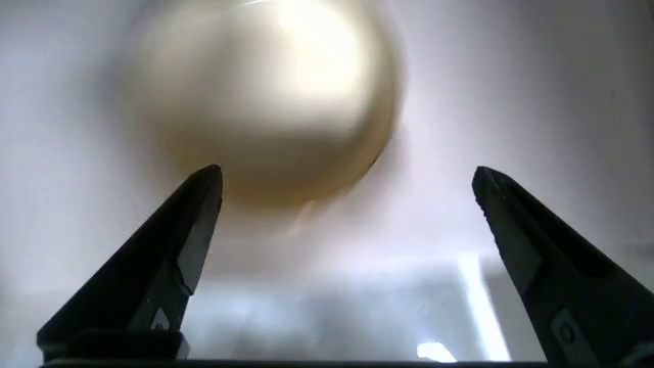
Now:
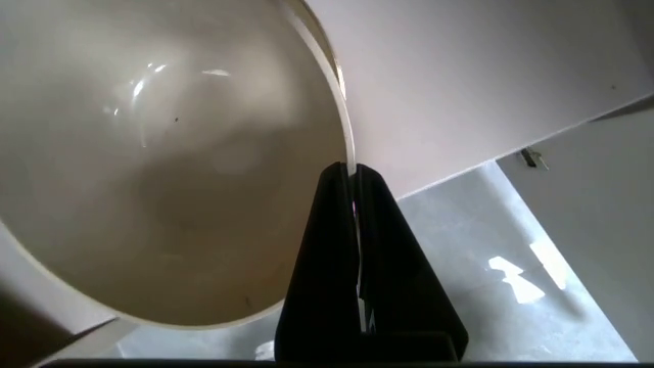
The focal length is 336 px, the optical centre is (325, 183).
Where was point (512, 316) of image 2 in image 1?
out of view
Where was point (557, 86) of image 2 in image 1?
[571, 201]
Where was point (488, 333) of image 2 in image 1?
out of view
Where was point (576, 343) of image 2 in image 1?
out of view
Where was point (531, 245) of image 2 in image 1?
[478, 341]
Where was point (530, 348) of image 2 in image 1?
out of view
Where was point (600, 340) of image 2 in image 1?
out of view
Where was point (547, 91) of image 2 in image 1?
[562, 203]
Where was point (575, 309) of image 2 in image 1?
out of view
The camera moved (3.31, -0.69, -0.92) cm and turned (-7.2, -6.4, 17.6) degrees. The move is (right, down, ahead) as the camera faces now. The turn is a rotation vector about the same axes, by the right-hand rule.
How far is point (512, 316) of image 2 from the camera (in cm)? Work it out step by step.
Match in image 1: out of view, so can't triangulate
Depth ≈ 62.2 cm
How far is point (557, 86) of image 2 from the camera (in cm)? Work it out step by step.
Match in image 1: (571, 201)
Lens distortion: small
With the camera's turn undone = (571, 201) rotated by (7.2, 6.4, -17.6) degrees = (625, 69)
Parallax in x = 625 − 557 = 68 px
Pixels from centre = 625 − 325 = 300 px
Depth = (focal length × move right − pixels from centre × move ahead) / parallax = (336 × 3.31 − 300 × (-0.92)) / 68 = (1112.16 − (-276)) / 68 = 1388.16 / 68 = 20.4 cm
